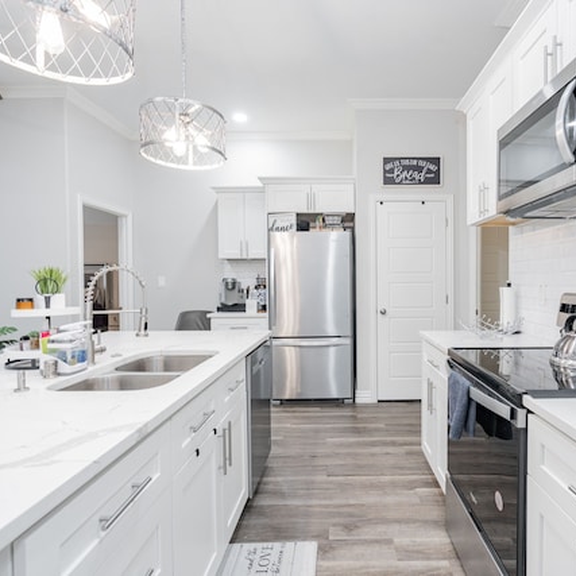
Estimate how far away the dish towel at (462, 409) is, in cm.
156.4
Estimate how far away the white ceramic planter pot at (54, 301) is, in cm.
164.6
